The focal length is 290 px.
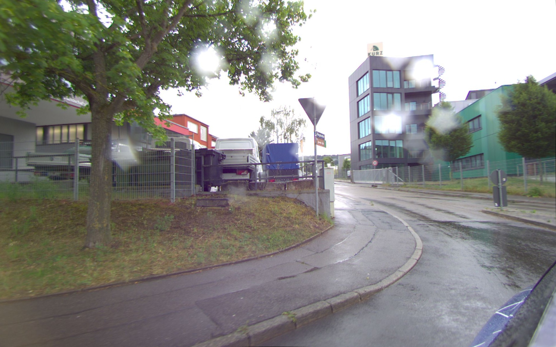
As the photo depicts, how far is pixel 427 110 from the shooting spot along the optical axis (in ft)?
164

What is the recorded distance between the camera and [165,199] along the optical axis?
7.12 meters

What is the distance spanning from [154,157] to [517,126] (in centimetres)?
2237

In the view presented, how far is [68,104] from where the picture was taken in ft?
23.8

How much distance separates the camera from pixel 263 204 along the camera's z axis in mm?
6996

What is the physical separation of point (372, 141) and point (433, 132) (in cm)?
2050

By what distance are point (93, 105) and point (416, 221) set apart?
8.55m

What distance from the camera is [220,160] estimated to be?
870 centimetres

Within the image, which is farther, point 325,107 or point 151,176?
point 151,176

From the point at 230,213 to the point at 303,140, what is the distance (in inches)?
1595

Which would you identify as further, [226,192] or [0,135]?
[0,135]

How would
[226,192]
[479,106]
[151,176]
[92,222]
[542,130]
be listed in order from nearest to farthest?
[92,222] < [226,192] < [151,176] < [542,130] < [479,106]

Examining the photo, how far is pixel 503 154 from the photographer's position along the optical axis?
2687 centimetres

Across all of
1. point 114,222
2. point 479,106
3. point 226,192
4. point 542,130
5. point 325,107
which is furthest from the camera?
point 479,106

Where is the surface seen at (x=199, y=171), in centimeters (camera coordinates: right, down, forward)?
(-214, 3, 826)

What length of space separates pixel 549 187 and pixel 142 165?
66.8ft

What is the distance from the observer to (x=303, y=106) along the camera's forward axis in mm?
7344

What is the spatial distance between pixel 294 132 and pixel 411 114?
22.5 meters

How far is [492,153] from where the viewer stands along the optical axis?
94.3 feet

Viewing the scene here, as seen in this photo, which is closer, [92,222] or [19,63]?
[19,63]

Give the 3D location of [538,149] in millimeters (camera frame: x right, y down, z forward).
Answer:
(17233, -1334, 18750)

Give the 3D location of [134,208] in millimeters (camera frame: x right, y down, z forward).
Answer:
(-3240, 858, 6677)

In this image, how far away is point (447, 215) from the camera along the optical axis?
9.67 m
